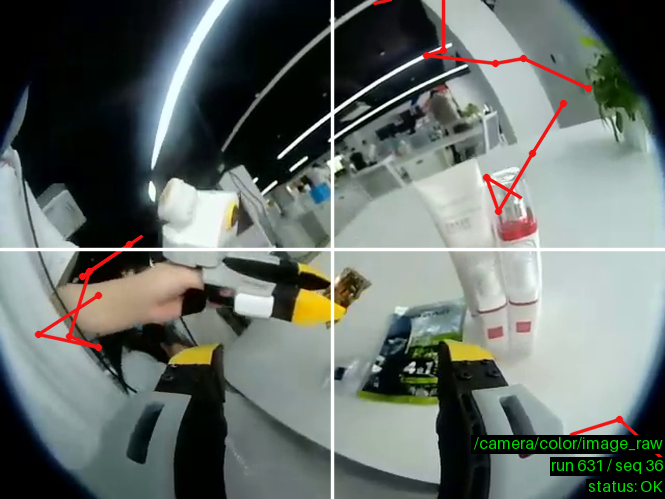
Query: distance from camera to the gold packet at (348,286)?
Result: about 0.23 metres
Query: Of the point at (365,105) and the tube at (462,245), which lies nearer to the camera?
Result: the tube at (462,245)
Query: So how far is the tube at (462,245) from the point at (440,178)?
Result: about 0.06 metres
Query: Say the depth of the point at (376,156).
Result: about 4.48 metres
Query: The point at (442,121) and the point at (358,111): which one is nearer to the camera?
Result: the point at (442,121)
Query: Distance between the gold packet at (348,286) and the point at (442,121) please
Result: about 4.42 metres
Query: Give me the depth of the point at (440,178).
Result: about 0.16 metres
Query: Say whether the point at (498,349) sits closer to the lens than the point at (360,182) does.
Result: yes
